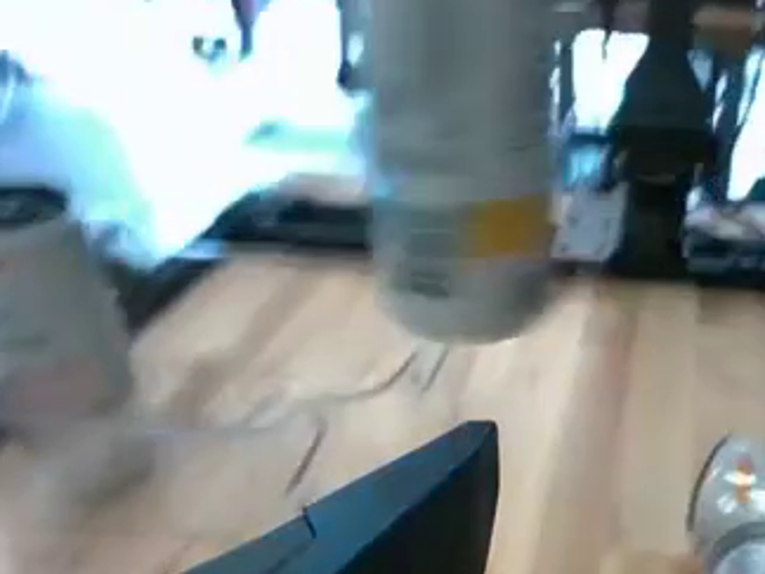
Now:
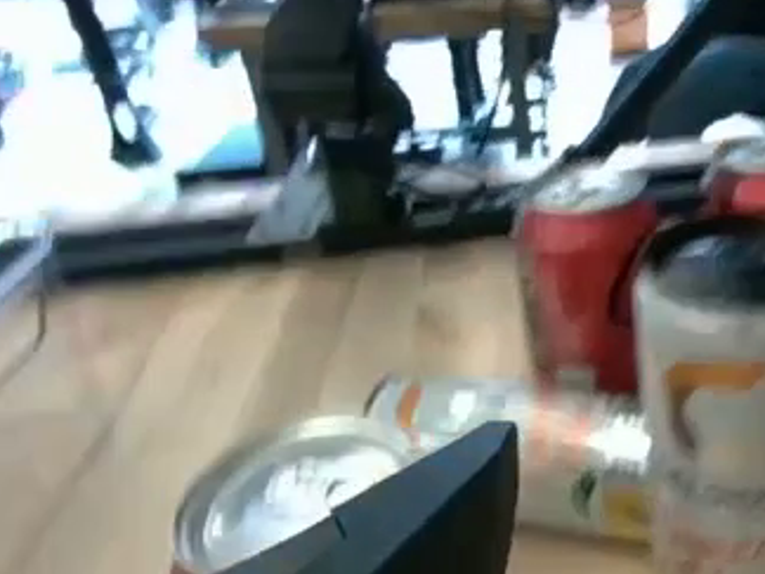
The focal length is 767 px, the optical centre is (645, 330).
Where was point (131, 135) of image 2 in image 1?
[355, 63]
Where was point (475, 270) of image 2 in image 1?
[744, 324]
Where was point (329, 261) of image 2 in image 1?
[613, 283]
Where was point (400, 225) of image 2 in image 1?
[681, 263]
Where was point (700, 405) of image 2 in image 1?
out of view
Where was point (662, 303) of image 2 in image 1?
out of view
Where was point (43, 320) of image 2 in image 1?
hidden
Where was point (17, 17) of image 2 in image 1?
out of view
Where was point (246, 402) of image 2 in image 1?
[563, 411]
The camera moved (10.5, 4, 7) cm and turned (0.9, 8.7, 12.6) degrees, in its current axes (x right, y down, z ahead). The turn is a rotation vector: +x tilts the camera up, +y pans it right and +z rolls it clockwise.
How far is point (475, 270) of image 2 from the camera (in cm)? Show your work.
Match in image 1: (744, 324)
Lens distortion: small
Without the rotation = (744, 324) rotated by (-0.9, -8.7, -12.6) degrees = (626, 327)
Disparity in x = 626 − 475 = 151 px
Pixels from centre = 626 − 645 = -19 px
Depth = (focal length × move right − pixels from centre × move ahead) ÷ disparity = (767 × 10.5 − (-19) × 7) ÷ 151 = (8053.5 − (-133)) ÷ 151 = 8186.5 ÷ 151 = 54.2 cm
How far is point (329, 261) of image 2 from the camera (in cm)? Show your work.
Match in image 1: (613, 283)
Lens distortion: small
Without the rotation = (613, 283) rotated by (-0.9, -8.7, -12.6) degrees = (487, 315)
Disparity in x = 487 − 329 = 158 px
Pixels from centre = 487 − 645 = -158 px
Depth = (focal length × move right − pixels from centre × move ahead) ÷ disparity = (767 × 10.5 − (-158) × 7) ÷ 158 = (8053.5 − (-1106)) ÷ 158 = 9159.5 ÷ 158 = 58.0 cm
